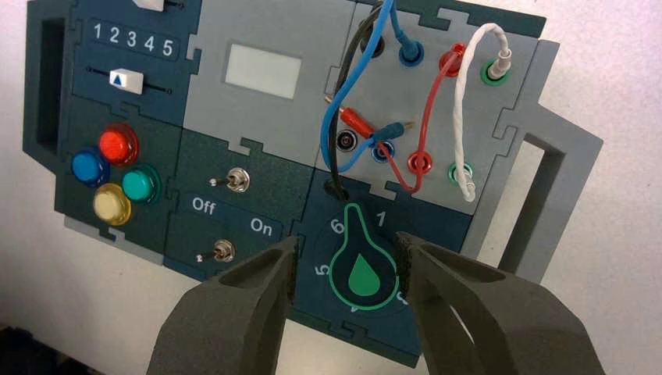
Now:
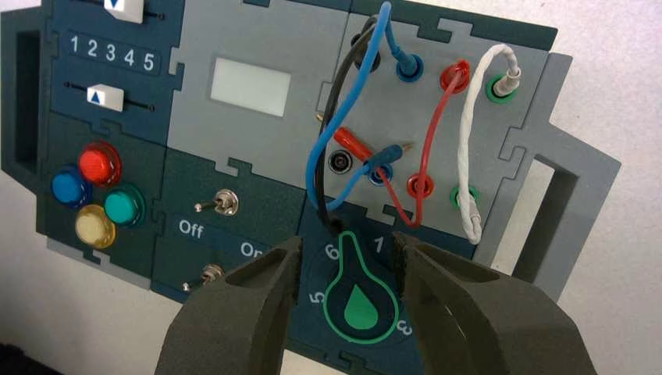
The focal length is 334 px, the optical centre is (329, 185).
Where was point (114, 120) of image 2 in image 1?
[133, 103]
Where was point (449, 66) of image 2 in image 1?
[447, 51]
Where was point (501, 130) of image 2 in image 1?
[495, 111]
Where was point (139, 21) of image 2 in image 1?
[160, 9]
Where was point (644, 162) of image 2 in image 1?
[629, 149]
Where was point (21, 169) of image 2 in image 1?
[42, 150]
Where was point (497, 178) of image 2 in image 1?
[491, 155]
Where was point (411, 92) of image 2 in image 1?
[412, 76]
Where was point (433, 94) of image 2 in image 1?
[432, 77]
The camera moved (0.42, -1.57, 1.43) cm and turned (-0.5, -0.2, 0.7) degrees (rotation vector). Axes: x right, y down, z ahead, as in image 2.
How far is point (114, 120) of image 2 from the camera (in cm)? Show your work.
Same point in image 1: (133, 103)
Lens distortion: small
Without the rotation = (133, 103) rotated by (0.5, 0.2, -0.7) degrees = (133, 102)
Disparity in x = 133 − 114 = 19 px
Pixels from centre = 133 − 329 = -196 px
Depth = (focal length × move right − pixels from centre × move ahead) / disparity = (334 × 0.42 − (-196) × 1.43) / 19 = (140.28 − (-280.28)) / 19 = 420.56 / 19 = 22.1 cm
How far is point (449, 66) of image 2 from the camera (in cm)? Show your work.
Same point in image 1: (447, 51)
Lens distortion: small
Without the rotation = (447, 51) rotated by (0.5, 0.2, -0.7) degrees = (447, 46)
Disparity in y = 46 − 66 = -20 px
Pixels from centre = 46 − 185 = -139 px
Depth = (focal length × move down − pixels from centre × move ahead) / disparity = (334 × (-1.57) − (-139) × 1.43) / (-20) = (-524.38 − (-198.77)) / (-20) = -325.61 / (-20) = 16.3 cm
